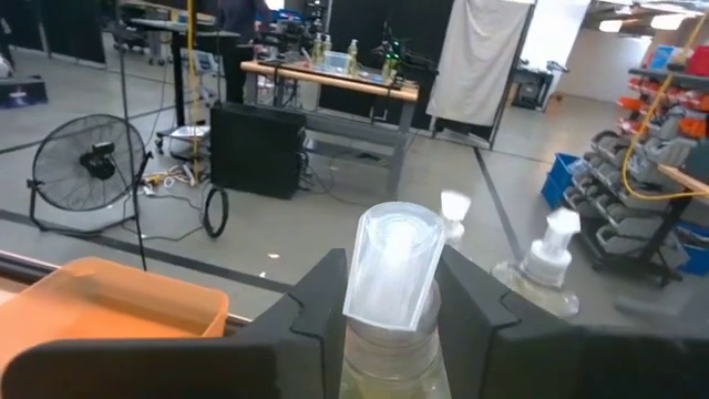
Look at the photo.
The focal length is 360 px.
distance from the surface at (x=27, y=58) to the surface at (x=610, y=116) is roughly 8.69 metres
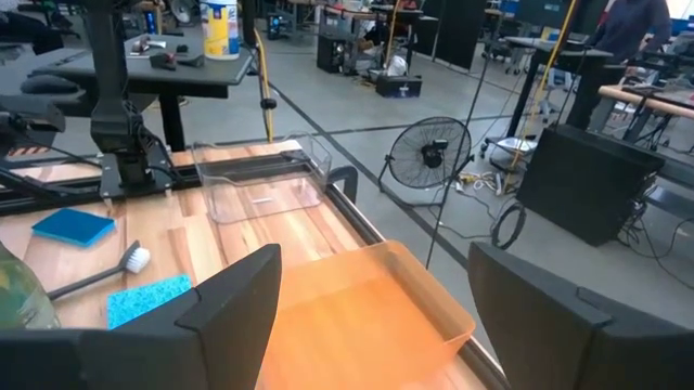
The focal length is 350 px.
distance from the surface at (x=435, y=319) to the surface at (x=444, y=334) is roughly 0.02 metres
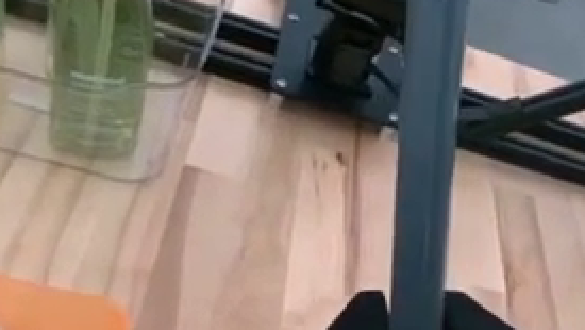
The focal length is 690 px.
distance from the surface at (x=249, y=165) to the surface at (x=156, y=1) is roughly 0.19 metres
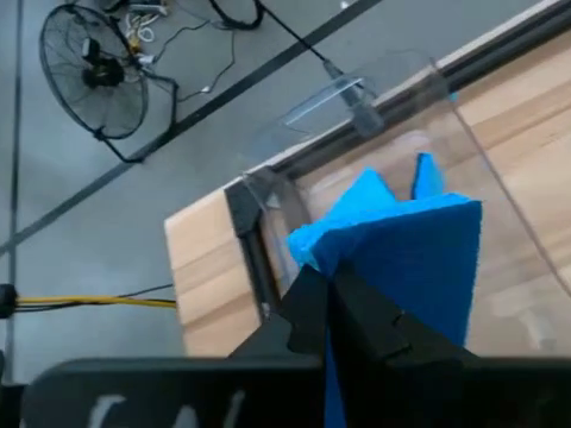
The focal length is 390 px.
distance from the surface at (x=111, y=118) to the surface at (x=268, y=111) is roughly 0.67 metres
